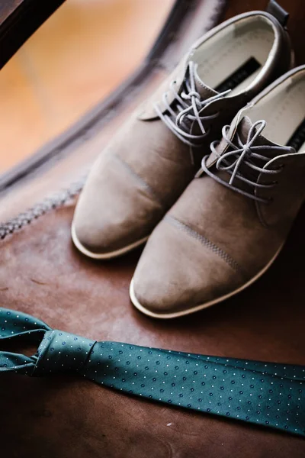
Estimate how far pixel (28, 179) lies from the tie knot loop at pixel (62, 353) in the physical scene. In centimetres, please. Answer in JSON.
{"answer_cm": 19.4}
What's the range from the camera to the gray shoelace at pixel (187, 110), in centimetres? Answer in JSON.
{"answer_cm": 57.0}
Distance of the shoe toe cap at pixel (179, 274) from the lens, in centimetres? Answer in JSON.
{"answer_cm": 55.9}
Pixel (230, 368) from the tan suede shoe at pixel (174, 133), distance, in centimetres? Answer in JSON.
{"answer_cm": 19.3}
